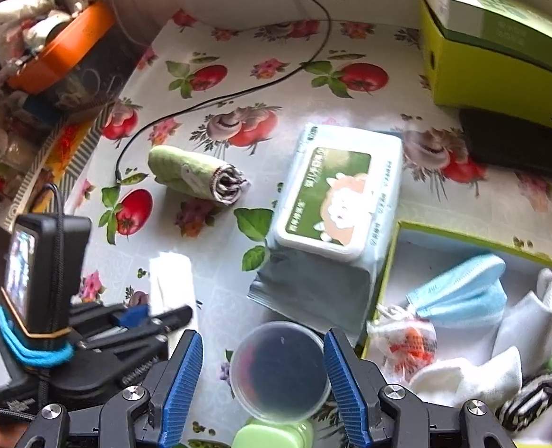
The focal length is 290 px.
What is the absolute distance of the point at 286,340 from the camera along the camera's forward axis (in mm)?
180

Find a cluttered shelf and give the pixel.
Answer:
[24, 96]

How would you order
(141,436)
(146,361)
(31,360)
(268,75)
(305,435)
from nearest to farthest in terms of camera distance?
(141,436), (31,360), (146,361), (305,435), (268,75)

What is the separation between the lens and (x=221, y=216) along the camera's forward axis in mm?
306

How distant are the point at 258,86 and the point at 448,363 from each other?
389 mm

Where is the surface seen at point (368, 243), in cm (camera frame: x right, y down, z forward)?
(6.1, 1.2, 18.6)

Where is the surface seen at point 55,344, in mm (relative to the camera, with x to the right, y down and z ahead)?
(-111, 57, 106)

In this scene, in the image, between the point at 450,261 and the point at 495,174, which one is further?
the point at 495,174

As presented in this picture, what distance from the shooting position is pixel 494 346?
0.576 feet

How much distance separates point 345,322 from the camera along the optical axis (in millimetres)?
198

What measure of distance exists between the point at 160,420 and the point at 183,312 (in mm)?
176

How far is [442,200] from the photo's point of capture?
24.6cm

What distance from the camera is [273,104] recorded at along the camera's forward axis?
0.358 meters

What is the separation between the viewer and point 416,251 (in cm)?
23.1

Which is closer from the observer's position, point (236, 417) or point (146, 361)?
point (146, 361)

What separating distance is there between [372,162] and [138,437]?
0.215m

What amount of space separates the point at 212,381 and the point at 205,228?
15.8 centimetres

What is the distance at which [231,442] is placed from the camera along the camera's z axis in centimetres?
20.5
